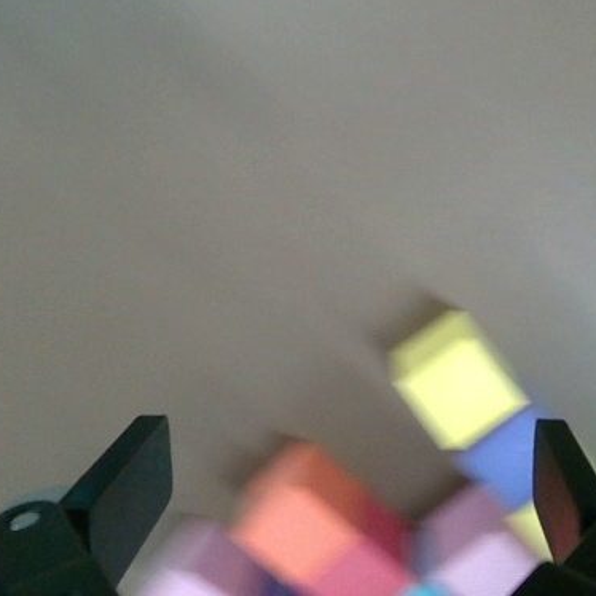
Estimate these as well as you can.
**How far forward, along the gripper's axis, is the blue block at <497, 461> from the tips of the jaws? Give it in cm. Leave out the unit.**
25.6

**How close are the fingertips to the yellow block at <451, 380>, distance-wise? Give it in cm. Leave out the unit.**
26.7

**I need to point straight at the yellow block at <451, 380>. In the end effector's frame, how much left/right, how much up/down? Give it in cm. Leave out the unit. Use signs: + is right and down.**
5.2, 6.9

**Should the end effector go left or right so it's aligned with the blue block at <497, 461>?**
right

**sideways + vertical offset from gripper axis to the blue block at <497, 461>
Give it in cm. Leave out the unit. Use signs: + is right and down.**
8.5, 12.9

